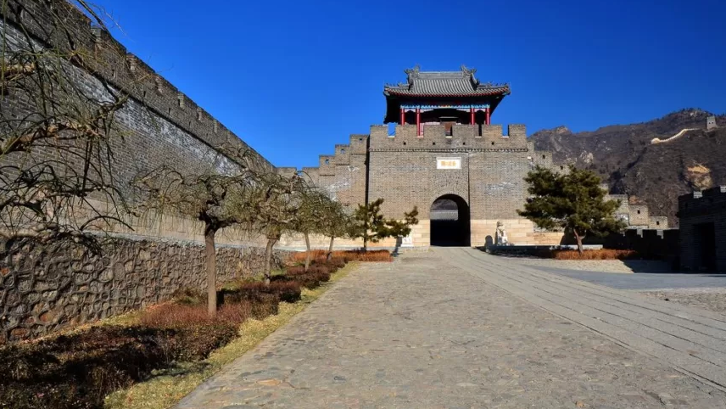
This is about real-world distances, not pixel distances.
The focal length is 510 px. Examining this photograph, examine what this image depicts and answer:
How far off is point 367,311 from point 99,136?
8.03 metres

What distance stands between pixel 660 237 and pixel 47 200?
25634 millimetres

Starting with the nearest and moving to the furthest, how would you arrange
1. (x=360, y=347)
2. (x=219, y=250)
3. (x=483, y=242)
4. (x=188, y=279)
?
(x=360, y=347) → (x=188, y=279) → (x=219, y=250) → (x=483, y=242)

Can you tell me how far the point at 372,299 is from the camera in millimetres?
12134

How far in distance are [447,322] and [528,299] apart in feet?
12.7

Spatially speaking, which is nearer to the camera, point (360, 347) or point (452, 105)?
point (360, 347)

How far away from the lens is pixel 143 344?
6.27 meters

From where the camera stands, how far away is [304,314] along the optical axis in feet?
32.9

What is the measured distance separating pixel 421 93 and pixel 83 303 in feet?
123

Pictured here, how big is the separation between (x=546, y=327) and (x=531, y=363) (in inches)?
97.8

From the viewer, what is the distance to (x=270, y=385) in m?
5.18

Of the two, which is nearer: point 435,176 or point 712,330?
point 712,330

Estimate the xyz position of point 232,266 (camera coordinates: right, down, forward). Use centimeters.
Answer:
(-442, 212, 1736)

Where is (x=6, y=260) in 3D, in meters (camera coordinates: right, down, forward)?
(-4.63, 0.73, 6.68)

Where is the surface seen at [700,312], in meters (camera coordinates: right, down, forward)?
(6.18, 1.98, 9.26)

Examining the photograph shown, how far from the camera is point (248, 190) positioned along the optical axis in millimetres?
10892

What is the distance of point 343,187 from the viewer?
4047 cm

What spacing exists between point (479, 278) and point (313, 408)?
13.3 m

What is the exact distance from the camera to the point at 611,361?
6027mm

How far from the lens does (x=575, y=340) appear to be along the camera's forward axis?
725 centimetres

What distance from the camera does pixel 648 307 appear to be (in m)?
10.0

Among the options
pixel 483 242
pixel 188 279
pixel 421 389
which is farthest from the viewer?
pixel 483 242

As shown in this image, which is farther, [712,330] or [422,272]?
[422,272]
